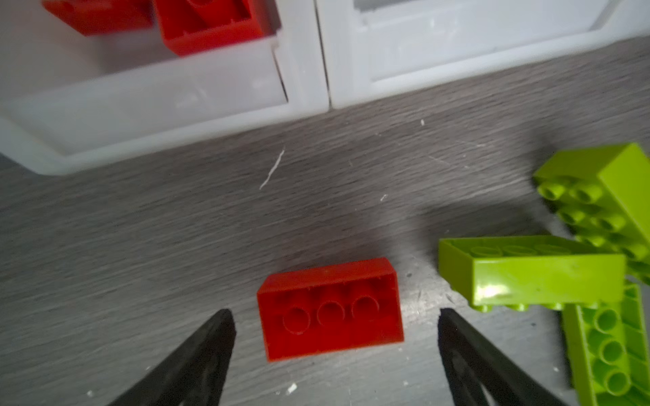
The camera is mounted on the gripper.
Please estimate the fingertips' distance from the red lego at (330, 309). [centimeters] 1.3 cm
